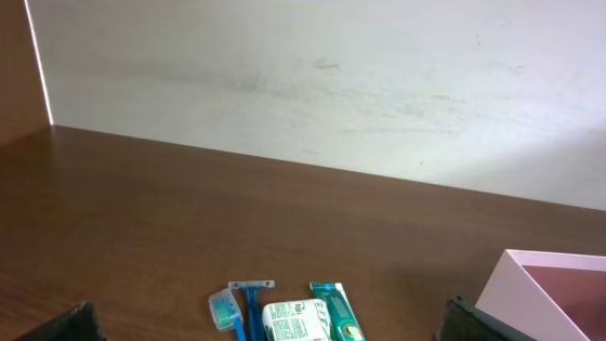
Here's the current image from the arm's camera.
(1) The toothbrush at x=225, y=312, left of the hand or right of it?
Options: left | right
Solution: left
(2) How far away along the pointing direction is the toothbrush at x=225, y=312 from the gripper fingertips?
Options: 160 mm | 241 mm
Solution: 160 mm
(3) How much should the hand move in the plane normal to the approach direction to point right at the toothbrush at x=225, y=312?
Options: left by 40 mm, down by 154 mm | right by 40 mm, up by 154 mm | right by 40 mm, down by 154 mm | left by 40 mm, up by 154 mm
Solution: left by 40 mm, down by 154 mm
